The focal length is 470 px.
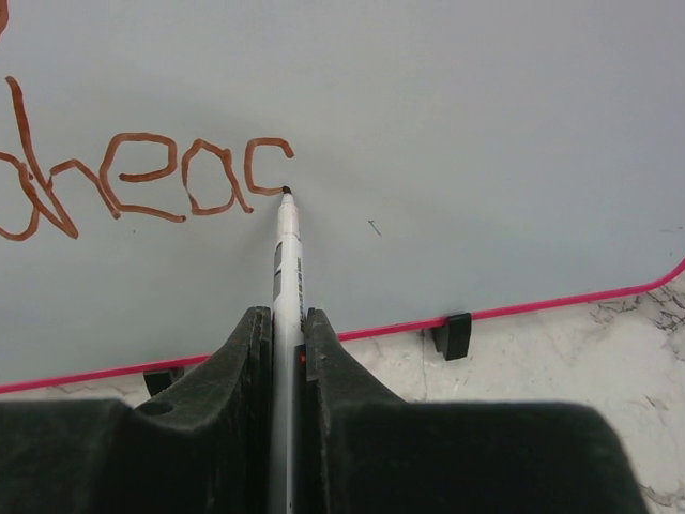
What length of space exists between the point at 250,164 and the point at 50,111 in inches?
2.82

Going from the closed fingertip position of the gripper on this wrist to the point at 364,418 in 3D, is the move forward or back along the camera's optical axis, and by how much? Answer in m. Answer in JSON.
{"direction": "back", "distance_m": 0.116}

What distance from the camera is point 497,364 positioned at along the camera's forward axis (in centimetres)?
28.3

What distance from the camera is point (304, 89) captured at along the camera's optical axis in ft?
0.54

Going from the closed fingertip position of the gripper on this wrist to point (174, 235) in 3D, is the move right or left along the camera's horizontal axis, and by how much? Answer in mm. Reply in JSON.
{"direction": "left", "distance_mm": 54}

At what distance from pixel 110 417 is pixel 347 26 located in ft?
0.50

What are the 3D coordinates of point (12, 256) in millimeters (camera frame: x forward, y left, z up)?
(183, 138, 0)

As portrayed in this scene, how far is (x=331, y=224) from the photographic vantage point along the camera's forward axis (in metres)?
0.20

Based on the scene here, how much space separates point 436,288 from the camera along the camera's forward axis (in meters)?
0.24

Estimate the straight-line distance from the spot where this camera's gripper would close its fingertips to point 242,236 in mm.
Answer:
63

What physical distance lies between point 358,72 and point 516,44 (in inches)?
2.33

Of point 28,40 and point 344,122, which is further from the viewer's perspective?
point 344,122

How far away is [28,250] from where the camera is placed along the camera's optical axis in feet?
0.60

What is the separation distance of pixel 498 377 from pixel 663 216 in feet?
0.40

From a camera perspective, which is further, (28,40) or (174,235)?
(174,235)

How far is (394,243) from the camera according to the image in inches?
8.61

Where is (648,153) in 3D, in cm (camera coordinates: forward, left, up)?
(21.6, -13.6, 4.6)

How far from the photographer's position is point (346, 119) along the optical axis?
0.577ft

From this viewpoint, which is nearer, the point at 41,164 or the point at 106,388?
the point at 41,164

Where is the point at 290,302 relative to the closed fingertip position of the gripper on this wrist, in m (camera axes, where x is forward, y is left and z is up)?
(-0.008, -0.001, 0.006)

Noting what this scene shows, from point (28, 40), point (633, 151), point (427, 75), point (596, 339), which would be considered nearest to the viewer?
point (28, 40)

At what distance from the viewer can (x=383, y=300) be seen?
239 millimetres

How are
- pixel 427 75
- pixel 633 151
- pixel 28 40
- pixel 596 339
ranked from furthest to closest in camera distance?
1. pixel 596 339
2. pixel 633 151
3. pixel 427 75
4. pixel 28 40

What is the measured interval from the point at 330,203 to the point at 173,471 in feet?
0.52

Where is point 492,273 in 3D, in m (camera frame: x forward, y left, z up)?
(0.243, -0.076, -0.009)

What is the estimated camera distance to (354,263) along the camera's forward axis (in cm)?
22.1
